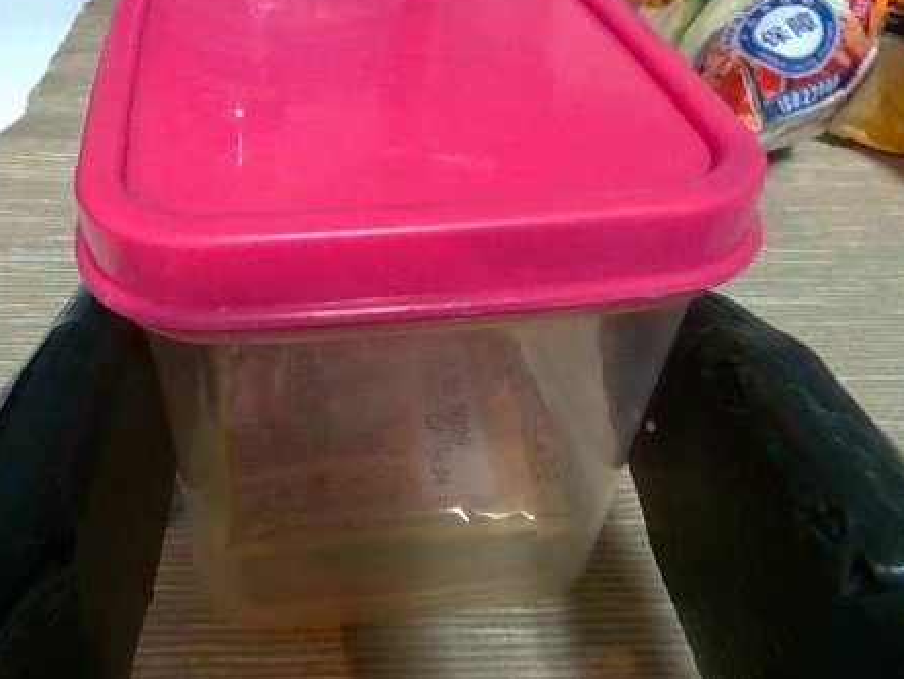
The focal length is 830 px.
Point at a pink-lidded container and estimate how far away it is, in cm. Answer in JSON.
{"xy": [411, 200], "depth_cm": 7.0}
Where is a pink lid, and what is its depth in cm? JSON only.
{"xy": [370, 113], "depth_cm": 8.7}
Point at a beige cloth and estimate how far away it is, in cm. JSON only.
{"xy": [876, 267], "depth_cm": 16.9}
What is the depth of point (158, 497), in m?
0.089
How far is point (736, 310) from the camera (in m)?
0.085
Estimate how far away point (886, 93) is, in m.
0.193
